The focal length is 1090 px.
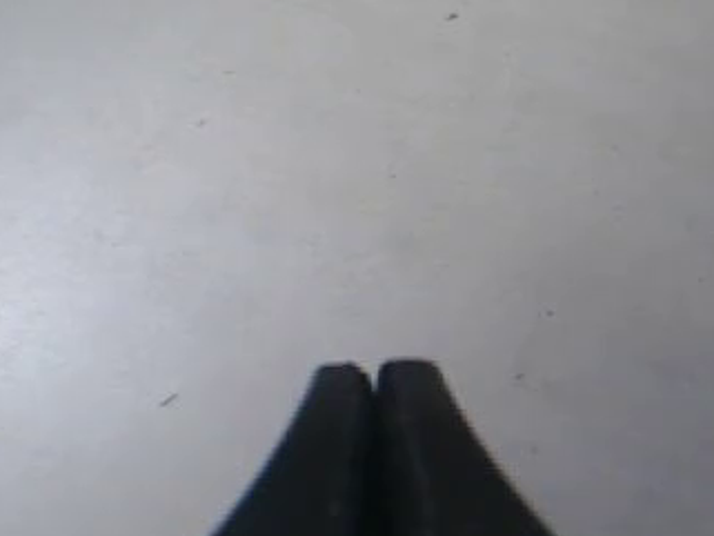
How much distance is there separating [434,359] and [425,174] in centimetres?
5.5

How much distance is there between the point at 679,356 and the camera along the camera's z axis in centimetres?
26.2

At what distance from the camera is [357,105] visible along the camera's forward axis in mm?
327

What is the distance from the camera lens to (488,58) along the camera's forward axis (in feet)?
1.035

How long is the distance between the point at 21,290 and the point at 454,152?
14.4cm

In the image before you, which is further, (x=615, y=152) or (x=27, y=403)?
(x=27, y=403)

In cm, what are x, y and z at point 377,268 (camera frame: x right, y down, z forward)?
(0.6, 0.0, 30.2)

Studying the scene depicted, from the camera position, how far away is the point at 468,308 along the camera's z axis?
0.942 feet

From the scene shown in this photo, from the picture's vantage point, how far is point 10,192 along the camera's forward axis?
1.202 ft

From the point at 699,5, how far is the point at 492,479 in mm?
237

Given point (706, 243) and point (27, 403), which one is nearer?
point (706, 243)

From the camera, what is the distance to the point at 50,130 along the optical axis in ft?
1.217

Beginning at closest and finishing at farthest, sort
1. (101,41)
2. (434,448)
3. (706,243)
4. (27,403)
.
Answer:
1. (434,448)
2. (706,243)
3. (27,403)
4. (101,41)

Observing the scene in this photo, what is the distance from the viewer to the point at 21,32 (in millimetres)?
398

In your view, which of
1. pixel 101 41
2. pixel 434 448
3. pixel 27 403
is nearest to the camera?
pixel 434 448

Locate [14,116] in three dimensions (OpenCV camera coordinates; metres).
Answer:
(-0.119, -0.053, 0.380)

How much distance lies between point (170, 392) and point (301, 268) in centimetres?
5.0

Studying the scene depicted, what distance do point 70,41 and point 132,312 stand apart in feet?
0.380

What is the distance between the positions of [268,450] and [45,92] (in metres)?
0.163

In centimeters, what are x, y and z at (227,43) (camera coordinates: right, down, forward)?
(-4.3, -7.4, 35.7)

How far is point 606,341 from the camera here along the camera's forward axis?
0.270m

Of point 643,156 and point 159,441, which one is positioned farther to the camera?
point 159,441

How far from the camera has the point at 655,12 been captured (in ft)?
0.984
